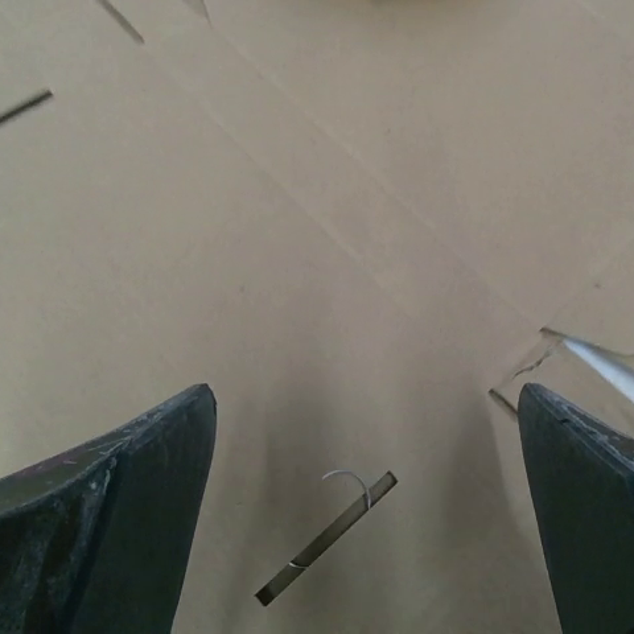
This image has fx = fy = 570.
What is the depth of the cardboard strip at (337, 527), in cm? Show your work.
Actual size: about 4.9 cm
Opposite edges: (260, 600), (393, 476)
Size in pixels = sqrt((393 - 260)^2 + (600 - 476)^2) = 182 px
Distance = focal length * actual size / size in pixels = 570 * 4.9 / 182 = 15.3 cm
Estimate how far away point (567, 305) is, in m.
0.20
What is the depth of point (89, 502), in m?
0.08
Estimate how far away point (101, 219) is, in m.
0.20
